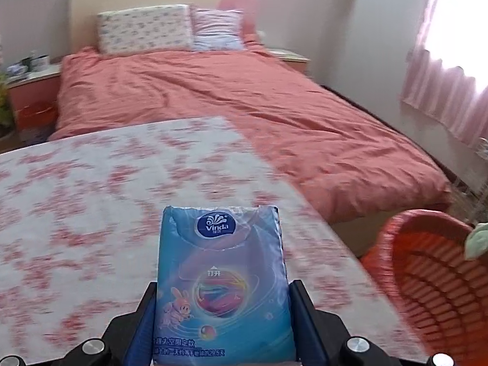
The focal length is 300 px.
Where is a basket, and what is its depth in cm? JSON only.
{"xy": [466, 313], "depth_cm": 36.1}
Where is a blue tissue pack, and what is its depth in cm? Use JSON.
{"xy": [221, 300], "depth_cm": 10.4}
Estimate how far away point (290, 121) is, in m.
1.153
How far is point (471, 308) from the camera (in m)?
0.354
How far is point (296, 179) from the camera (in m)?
0.816
